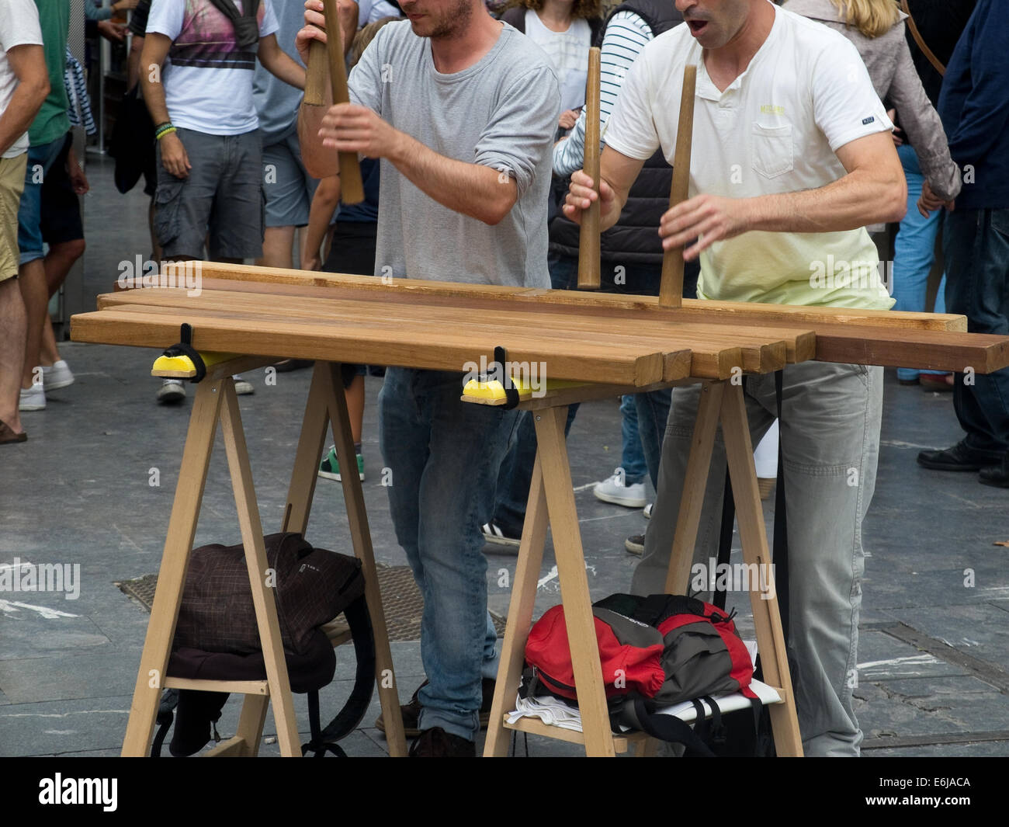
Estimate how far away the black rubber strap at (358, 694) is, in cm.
595.5
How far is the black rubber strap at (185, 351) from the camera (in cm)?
493.5
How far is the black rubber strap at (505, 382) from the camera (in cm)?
450.4
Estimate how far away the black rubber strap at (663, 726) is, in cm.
485.0
